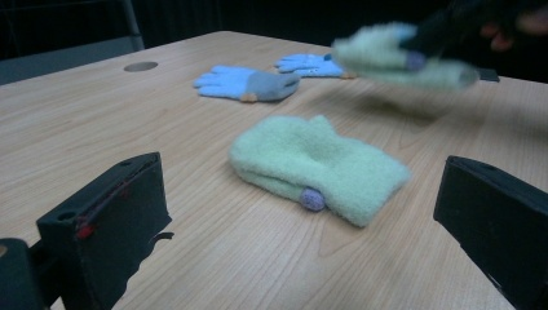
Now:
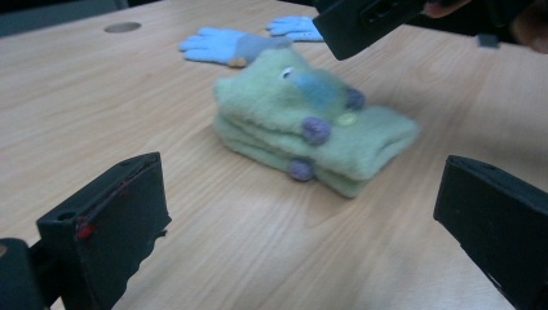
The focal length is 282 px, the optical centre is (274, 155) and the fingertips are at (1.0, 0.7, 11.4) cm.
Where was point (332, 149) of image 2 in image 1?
[341, 179]
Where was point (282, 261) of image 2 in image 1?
[297, 291]
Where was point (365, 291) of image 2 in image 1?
out of view
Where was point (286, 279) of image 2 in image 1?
[301, 309]
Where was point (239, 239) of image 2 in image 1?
[254, 268]
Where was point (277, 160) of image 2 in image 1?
[289, 191]
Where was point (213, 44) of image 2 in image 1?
[226, 81]
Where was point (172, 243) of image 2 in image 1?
[188, 272]
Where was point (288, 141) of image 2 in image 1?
[299, 171]
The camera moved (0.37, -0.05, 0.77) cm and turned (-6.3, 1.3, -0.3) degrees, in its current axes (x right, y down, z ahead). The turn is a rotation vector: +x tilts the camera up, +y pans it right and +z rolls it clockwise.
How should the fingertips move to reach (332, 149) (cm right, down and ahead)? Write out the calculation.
In image 1: (341, 179)
Lens distortion: small
With the camera's turn undone = (341, 179) rotated by (6.3, -1.3, 0.3) degrees = (334, 148)
Disparity in x = 334 - 332 = 2 px, too small to triangulate
Depth by eye ~ 15.4 cm
Right of the camera = (x - centre x) * depth / focal length = (332 - 274) * 15.4 / 282 = 3.2 cm
Down from the camera = (y - centre y) * depth / focal length = (149 - 155) * 15.4 / 282 = -0.3 cm
Offset = (right, down, depth) - fingertips = (3.2, -0.3, 15.4) - (1.0, 0.7, 11.4) = (2.2, -1.0, 4.0) cm
Would the fingertips close on that exact spot? no
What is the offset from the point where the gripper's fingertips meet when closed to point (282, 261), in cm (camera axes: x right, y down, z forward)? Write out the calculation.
In image 1: (297, 291)
Lens distortion: small
With the camera's turn undone = (297, 291) rotated by (6.3, -1.3, 0.3) degrees = (289, 254)
Disparity in x = 289 - 282 = 7 px, too small to triangulate
Depth by eye ~ 13.3 cm
Right of the camera = (x - centre x) * depth / focal length = (282 - 274) * 13.3 / 282 = 0.4 cm
Down from the camera = (y - centre y) * depth / focal length = (261 - 155) * 13.3 / 282 = 5.0 cm
Offset = (right, down, depth) - fingertips = (0.4, 5.0, 13.3) - (1.0, 0.7, 11.4) = (-0.6, 4.3, 1.9) cm
Would the fingertips close on that exact spot? no
